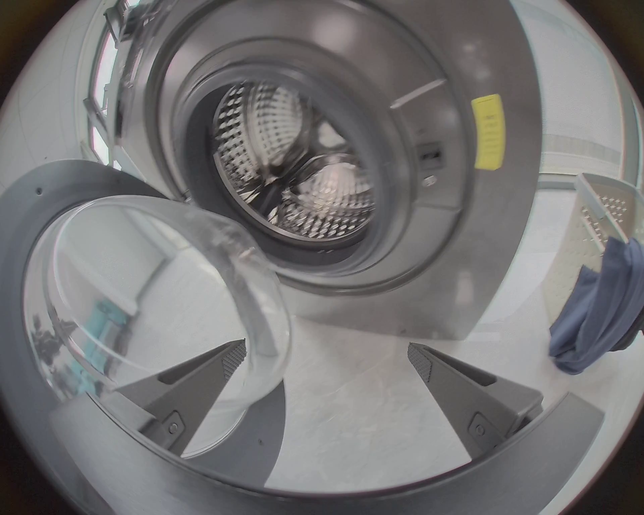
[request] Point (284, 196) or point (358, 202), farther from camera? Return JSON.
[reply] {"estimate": "point (284, 196)"}
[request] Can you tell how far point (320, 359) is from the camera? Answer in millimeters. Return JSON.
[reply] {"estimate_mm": 504}
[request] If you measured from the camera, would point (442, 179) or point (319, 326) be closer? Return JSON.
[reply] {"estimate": "point (442, 179)"}
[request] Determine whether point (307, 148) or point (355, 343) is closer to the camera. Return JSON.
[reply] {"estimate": "point (307, 148)"}
